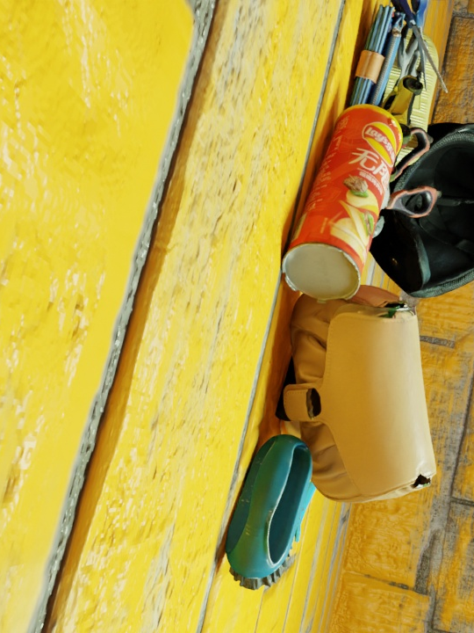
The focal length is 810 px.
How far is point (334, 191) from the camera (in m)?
0.711
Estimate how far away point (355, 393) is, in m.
0.695
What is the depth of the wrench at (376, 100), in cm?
97.6
